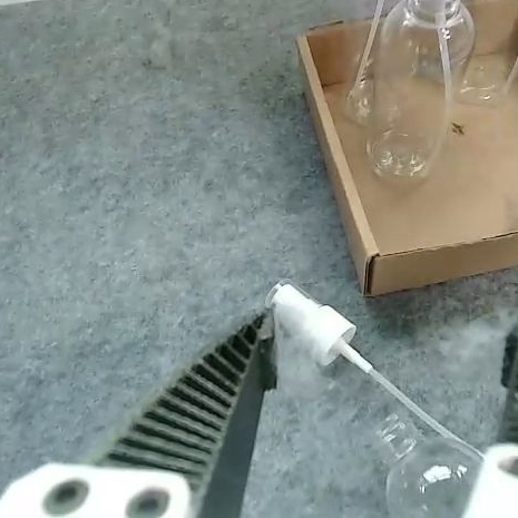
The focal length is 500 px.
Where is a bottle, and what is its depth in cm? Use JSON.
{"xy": [426, 38], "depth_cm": 20.6}
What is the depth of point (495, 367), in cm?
22.7
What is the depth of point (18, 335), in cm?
24.9
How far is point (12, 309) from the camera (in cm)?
25.6
